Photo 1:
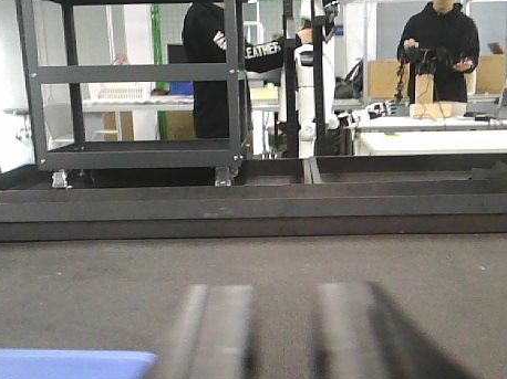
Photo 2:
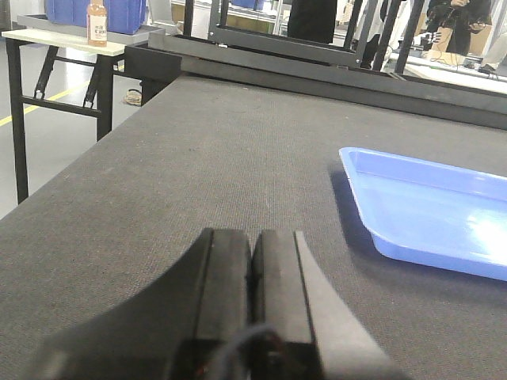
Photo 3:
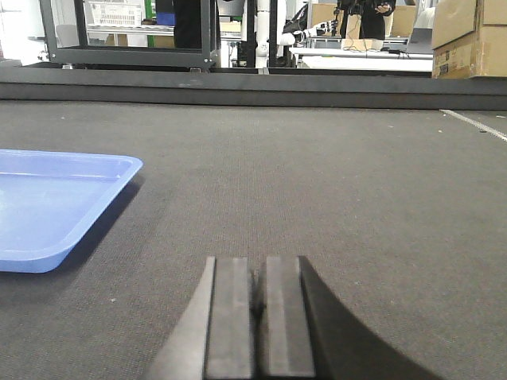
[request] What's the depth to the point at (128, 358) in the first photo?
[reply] 62.8 cm
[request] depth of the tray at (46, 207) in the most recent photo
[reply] 47.0 cm
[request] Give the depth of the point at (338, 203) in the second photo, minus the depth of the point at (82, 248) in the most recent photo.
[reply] 7.7 cm
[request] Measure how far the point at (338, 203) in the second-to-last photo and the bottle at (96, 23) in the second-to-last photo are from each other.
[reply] 105.8 cm
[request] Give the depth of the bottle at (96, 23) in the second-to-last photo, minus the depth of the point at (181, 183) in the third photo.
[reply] 66.5 cm
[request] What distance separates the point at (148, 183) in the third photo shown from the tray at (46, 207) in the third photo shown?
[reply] 12.8 cm
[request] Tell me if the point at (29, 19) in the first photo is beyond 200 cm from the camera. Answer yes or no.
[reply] No
